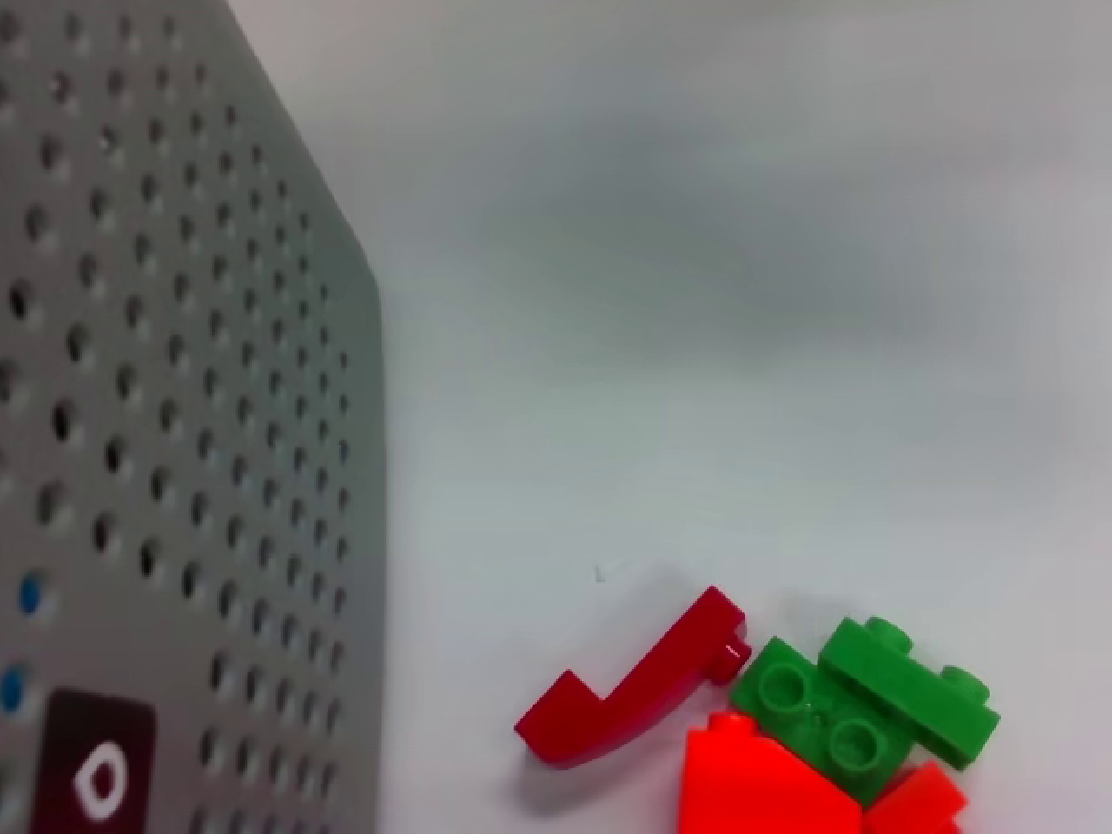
Is a leftward move in the image the correct choice for getting from the green block at pixel [831, 728] to the red block at pixel [574, 725]?
[1] yes
[2] no
1
Where, right or left, would the green block at pixel [831, 728] be in a left-right mirrored copy of the picture?
[1] left
[2] right
1
